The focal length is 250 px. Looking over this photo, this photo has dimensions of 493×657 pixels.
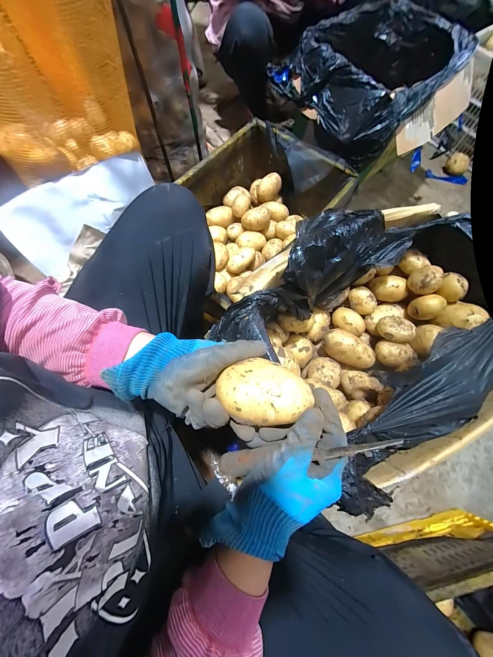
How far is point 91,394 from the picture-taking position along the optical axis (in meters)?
0.26

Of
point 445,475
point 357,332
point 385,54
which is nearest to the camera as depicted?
point 357,332

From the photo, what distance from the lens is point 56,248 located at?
2.356ft

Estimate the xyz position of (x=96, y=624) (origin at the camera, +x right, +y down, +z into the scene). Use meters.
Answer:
(-0.117, 0.230, 0.191)

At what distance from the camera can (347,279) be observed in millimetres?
549

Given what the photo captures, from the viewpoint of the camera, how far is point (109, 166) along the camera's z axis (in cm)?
64.1

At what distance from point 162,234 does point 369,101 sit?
70.5 cm

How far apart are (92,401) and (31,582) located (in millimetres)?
143

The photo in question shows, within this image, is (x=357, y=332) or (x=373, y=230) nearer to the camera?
(x=373, y=230)

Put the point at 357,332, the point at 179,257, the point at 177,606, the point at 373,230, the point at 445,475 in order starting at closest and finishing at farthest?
1. the point at 177,606
2. the point at 179,257
3. the point at 373,230
4. the point at 357,332
5. the point at 445,475

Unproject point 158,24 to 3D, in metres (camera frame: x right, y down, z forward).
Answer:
(-0.195, -0.680, 0.551)

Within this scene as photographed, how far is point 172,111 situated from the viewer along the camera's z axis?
0.74 metres

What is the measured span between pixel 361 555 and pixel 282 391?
0.770 feet

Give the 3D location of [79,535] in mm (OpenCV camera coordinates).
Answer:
(-118, 145, 174)

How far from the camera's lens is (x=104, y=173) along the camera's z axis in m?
0.65

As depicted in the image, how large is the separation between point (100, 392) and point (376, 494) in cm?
37.6

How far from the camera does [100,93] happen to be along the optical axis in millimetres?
626

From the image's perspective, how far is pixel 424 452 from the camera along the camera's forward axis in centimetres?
36.4

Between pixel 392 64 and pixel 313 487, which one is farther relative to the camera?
pixel 392 64

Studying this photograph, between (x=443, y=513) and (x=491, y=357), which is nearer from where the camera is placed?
(x=491, y=357)

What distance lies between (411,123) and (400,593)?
3.217 ft

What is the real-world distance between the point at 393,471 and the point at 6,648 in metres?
0.41

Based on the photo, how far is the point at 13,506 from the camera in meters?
0.15
